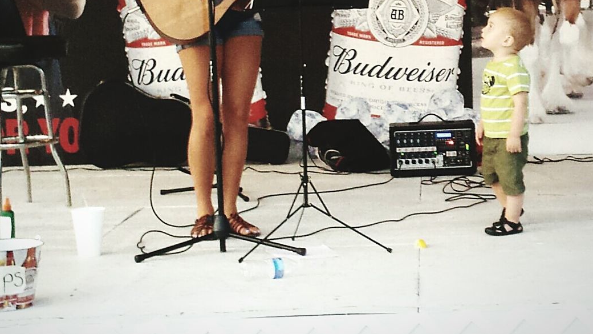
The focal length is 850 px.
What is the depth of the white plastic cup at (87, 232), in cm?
288.9
